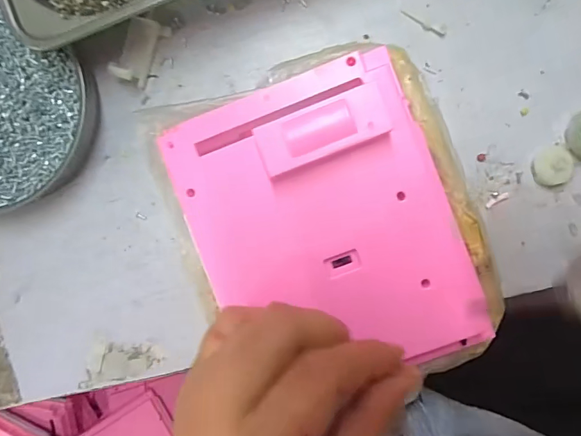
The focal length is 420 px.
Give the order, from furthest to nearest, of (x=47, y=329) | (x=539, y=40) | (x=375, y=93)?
(x=47, y=329) > (x=539, y=40) > (x=375, y=93)

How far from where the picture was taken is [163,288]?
10.95 inches

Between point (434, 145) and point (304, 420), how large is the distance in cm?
14.8

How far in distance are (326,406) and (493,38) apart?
234 mm

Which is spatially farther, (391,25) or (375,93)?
(391,25)

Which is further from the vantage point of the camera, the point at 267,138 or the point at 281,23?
the point at 281,23

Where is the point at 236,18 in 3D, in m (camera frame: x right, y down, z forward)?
(-0.034, -0.126, 0.262)

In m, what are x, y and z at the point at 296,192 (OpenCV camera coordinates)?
(0.003, -0.013, 0.208)

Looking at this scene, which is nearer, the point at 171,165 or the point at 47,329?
the point at 171,165

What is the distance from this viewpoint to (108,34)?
0.850 ft

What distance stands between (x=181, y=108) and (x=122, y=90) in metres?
0.059

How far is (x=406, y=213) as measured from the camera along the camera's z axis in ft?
0.673

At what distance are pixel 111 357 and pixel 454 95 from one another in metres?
0.277

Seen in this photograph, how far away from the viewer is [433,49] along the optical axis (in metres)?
0.257

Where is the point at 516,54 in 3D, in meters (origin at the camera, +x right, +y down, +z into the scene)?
(0.137, -0.099, 0.255)

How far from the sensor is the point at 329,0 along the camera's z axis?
258 millimetres

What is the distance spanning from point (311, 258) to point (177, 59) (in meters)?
0.157

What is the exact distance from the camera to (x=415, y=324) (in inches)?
8.06

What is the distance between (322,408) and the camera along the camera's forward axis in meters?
0.145

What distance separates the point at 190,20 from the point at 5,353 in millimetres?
254

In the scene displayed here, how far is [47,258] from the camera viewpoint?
10.76 inches

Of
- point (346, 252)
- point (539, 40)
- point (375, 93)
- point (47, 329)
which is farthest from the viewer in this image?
point (47, 329)

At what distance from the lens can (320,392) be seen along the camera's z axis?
145 mm
